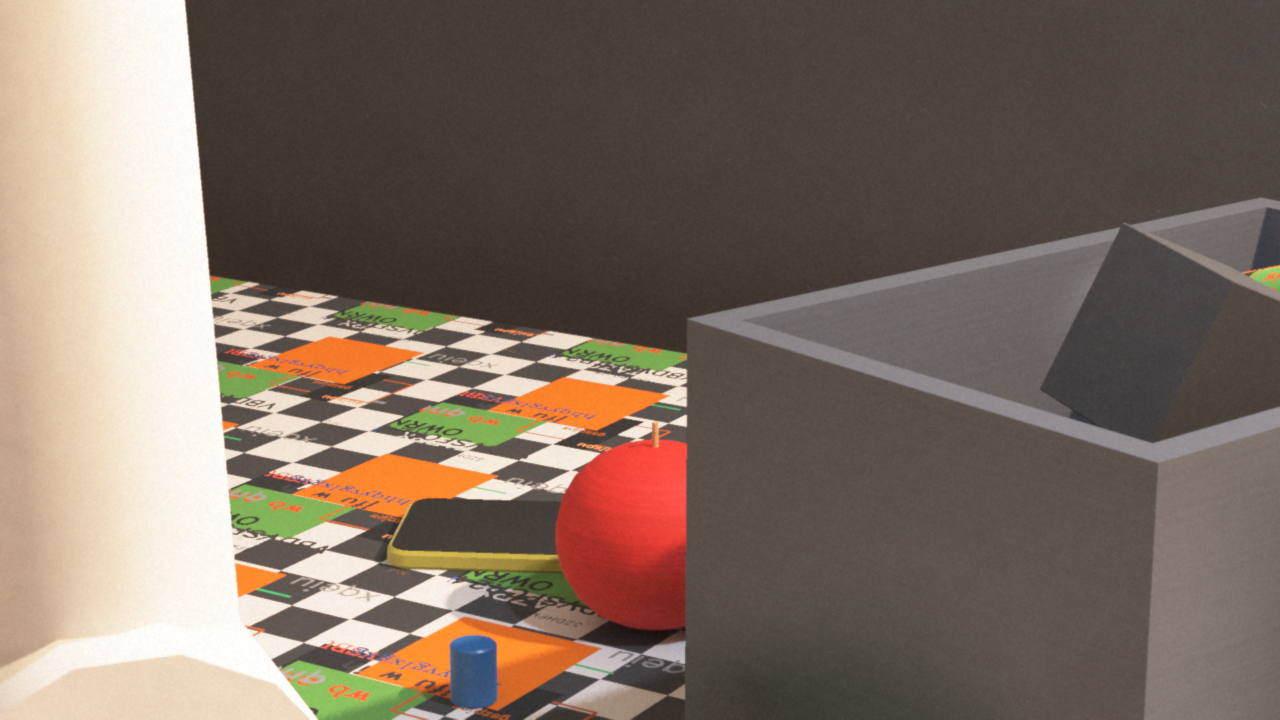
So how far away from us is the block at (1168, 343) in this picture? I need it in m. -> 0.88
The cylinder at (473, 671) — depth? I need it in m. -> 0.99
what is distance of the point at (699, 255) to the camera
I need it in m. -> 1.55
distance camera the point at (533, 149)
I need it in m. -> 1.60
